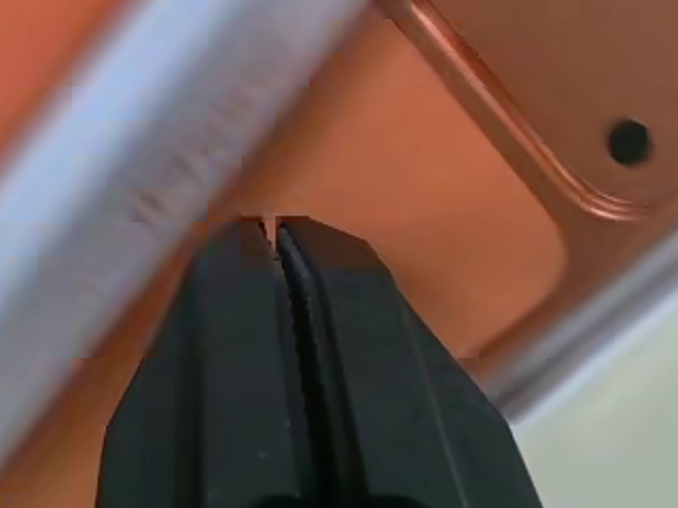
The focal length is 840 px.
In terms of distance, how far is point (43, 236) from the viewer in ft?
0.27

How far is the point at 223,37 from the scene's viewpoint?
0.288 ft

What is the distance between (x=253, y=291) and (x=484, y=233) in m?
0.05

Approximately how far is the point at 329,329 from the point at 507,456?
0.054 feet

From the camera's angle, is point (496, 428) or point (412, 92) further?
point (412, 92)

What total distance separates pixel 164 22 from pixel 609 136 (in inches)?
2.37

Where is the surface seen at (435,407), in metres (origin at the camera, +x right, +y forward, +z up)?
(0.007, 0.067, -0.012)

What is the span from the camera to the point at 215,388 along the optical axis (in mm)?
63

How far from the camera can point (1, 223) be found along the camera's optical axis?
0.08m

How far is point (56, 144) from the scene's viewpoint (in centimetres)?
8.1

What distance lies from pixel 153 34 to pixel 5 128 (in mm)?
18

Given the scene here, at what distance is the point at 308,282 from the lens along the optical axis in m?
0.07

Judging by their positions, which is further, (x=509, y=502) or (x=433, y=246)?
(x=433, y=246)

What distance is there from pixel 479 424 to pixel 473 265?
46 mm

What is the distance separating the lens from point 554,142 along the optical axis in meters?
0.11

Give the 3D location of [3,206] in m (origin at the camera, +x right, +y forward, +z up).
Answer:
(-0.033, 0.079, 0.005)

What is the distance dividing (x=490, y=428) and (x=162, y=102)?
0.151 feet

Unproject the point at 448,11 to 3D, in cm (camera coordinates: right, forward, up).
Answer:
(1.4, 11.1, 3.2)

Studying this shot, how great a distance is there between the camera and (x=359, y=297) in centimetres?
7.3

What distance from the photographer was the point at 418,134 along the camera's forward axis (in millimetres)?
114
